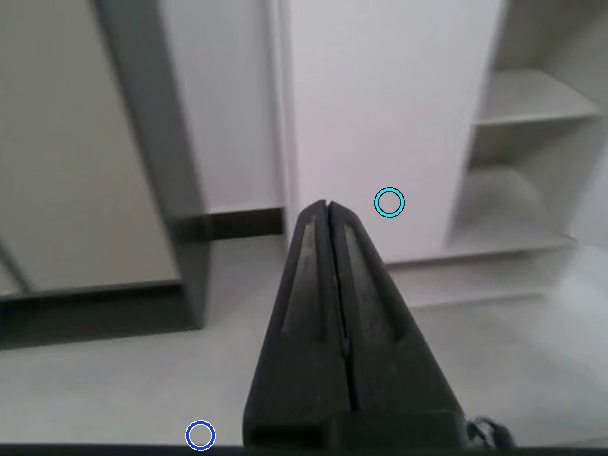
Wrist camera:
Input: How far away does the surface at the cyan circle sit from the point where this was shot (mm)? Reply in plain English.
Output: The surface at the cyan circle has a depth from the camera of 618 mm.
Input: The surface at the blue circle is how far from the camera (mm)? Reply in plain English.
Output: From the viewpoint of this photo, the surface at the blue circle is 609 mm away.
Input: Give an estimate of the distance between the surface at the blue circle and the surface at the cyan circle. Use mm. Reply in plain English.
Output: The distance from the surface at the blue circle to the surface at the cyan circle is 444 mm.
